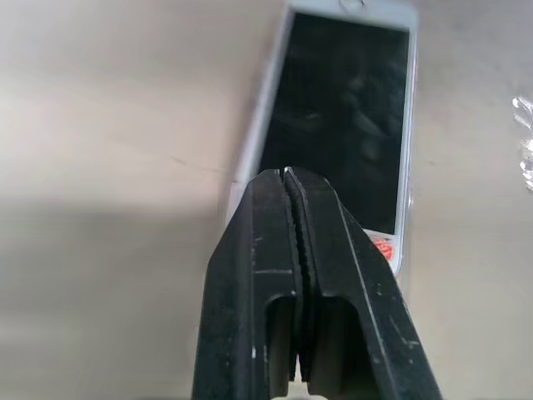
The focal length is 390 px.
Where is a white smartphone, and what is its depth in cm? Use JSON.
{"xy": [333, 114], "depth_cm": 15.4}
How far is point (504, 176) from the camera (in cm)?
14.5
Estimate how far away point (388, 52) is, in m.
0.172
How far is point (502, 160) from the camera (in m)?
0.149
